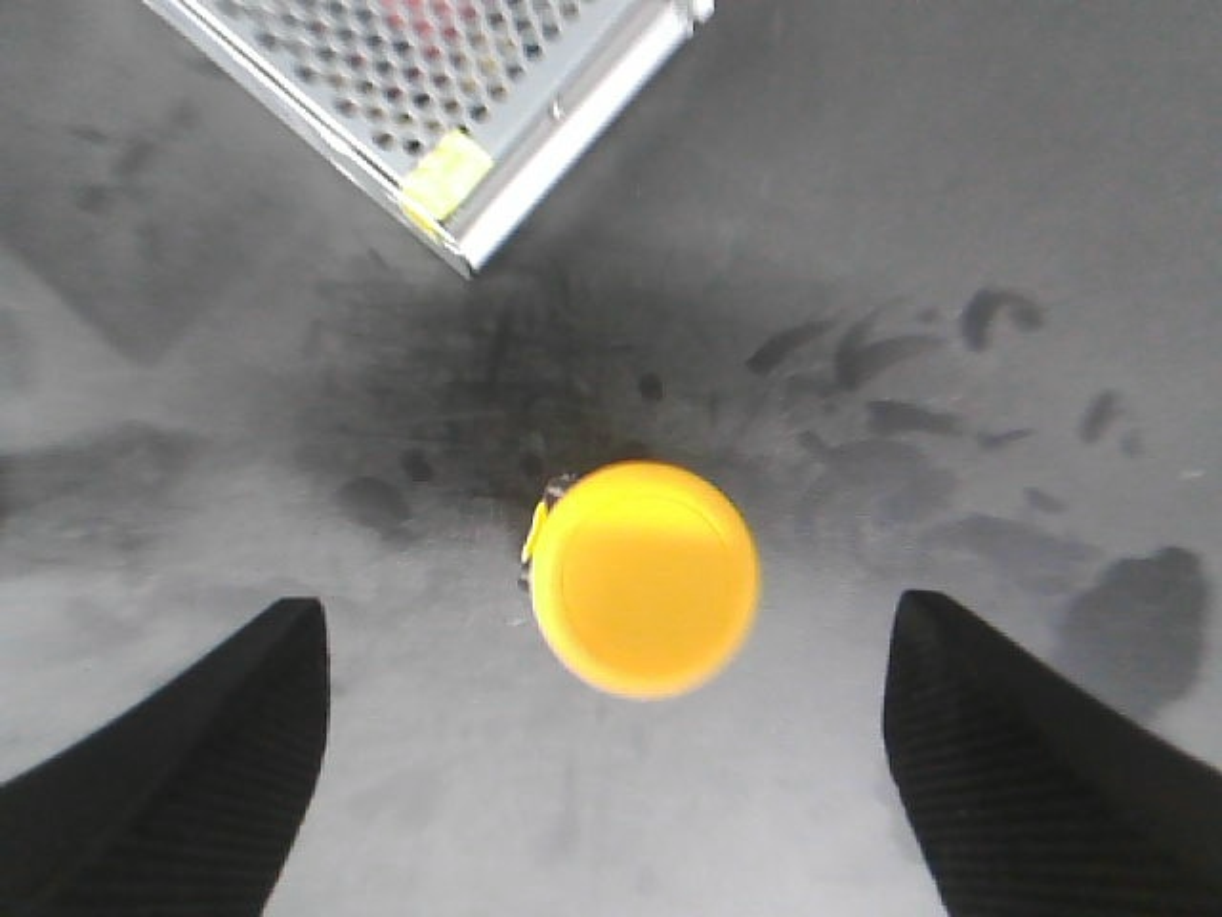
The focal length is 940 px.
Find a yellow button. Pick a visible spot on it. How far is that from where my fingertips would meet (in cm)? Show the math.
Where the fingertips would meet: pixel (611, 665), depth ≈ 12.0 cm
Yellow button: pixel (646, 564), depth ≈ 15.9 cm
Forward = object depth - fingertip depth = 15.9 - 12.0 = 3.9 cm
Right of the fingertips ≈ 0.6 cm
Down from the fingertips ≈ -0.7 cm
Total distance = sqrt(forward^2 + right^2 + down^2) = sqrt(3.9^2 + 0.6^2 + (-0.7)^2) = 4.0 cm
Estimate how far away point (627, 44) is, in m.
0.226
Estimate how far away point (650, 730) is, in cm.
23.1
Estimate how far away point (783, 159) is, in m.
0.245
